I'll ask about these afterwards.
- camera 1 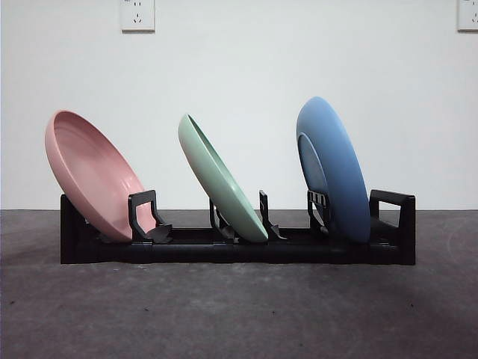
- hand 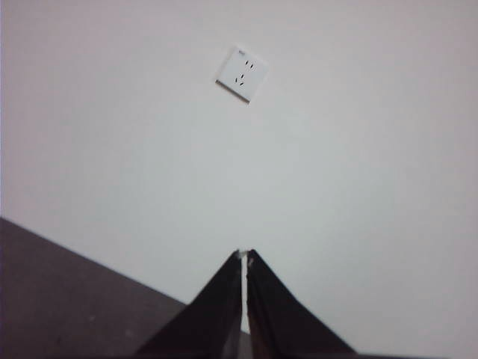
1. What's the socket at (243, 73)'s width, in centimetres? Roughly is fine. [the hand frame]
9 cm.
